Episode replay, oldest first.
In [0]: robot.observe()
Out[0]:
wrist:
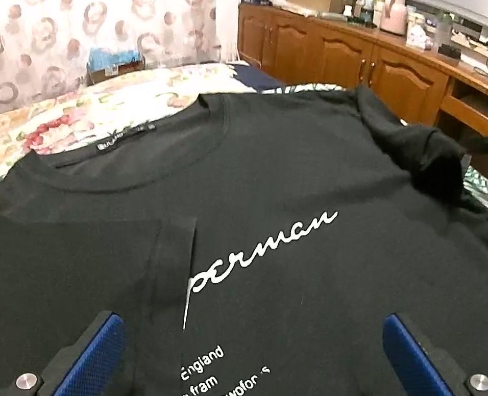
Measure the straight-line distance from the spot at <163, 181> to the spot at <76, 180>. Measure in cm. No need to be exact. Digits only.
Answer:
8
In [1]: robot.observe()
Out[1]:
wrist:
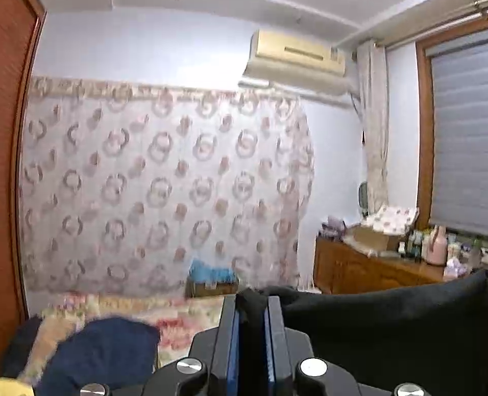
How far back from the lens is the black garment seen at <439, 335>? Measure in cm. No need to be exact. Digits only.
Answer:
15
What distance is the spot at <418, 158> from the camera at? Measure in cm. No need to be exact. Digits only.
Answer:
213
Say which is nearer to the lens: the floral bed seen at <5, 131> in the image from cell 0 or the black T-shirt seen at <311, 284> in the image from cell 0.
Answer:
black T-shirt
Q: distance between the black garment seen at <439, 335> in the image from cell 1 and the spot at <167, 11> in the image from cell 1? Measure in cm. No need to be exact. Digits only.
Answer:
271
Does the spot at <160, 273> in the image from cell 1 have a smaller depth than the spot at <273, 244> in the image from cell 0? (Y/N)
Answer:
N
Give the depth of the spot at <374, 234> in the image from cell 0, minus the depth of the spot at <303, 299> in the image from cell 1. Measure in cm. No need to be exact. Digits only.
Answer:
6
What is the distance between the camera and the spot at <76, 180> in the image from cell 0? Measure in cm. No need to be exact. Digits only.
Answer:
24
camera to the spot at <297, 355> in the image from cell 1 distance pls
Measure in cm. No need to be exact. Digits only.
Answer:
8
